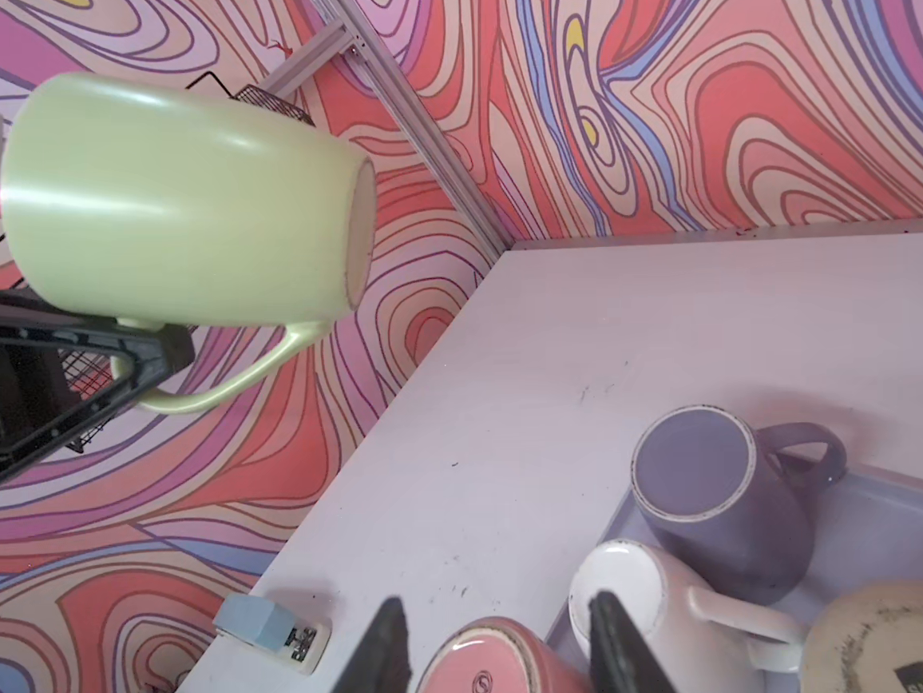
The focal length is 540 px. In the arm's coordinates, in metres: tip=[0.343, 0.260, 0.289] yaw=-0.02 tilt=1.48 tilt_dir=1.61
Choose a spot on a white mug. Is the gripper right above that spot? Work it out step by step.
White mug: pixel (698, 625)
Going straight down, the gripper lands: below the image
Gap right in the image: about -0.001 m
Gap up in the image: about 0.087 m
Image right, in the arm's axes = (cos(yaw), sin(yaw)) = (cos(-0.02), sin(-0.02)) = (1.000, -0.020)
Image up, in the arm's axes = (-sin(yaw), cos(yaw)) = (0.020, 1.000)
Move = gap right * image right + gap up * image up = -0.001 * (1.000, -0.020) + 0.087 * (0.020, 1.000) = (0.001, 0.087) m
Target = tip + move = (0.343, 0.260) + (0.001, 0.087) = (0.344, 0.347) m
Length of the move = sqrt(0.001^2 + 0.087^2) = 0.087 m
Lined up (within 0.02 m)? 0.087 >= 0.02, so no
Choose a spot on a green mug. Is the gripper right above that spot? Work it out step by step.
Green mug: pixel (187, 209)
Going straight down, the gripper lands: below the image
Gap right in the image: about -0.063 m
Gap up in the image: about 0.108 m
Image right, in the arm's axes = (cos(yaw), sin(yaw)) = (cos(-0.02), sin(-0.02)) = (1.000, -0.020)
Image up, in the arm's axes = (-sin(yaw), cos(yaw)) = (0.020, 1.000)
Move = gap right * image right + gap up * image up = -0.063 * (1.000, -0.020) + 0.108 * (0.020, 1.000) = (-0.061, 0.109) m
Target = tip + move = (0.343, 0.260) + (-0.061, 0.109) = (0.282, 0.369) m
Length of the move = sqrt((-0.061)^2 + 0.109^2) = 0.125 m
Lined up (within 0.02 m)? 0.125 >= 0.02, so no
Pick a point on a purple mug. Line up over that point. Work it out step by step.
Purple mug: pixel (714, 491)
Going straight down, the gripper lands: below the image
Gap right in the image: about 0.030 m
Gap up in the image: about 0.143 m
Image right, in the arm's axes = (cos(yaw), sin(yaw)) = (cos(-0.02), sin(-0.02)) = (1.000, -0.020)
Image up, in the arm's axes = (-sin(yaw), cos(yaw)) = (0.020, 1.000)
Move = gap right * image right + gap up * image up = 0.030 * (1.000, -0.020) + 0.143 * (0.020, 1.000) = (0.033, 0.142) m
Target = tip + move = (0.343, 0.260) + (0.033, 0.142) = (0.376, 0.402) m
Length of the move = sqrt(0.033^2 + 0.142^2) = 0.146 m
Lined up to begin with (within 0.02 m)? 0.146 >= 0.02, so no
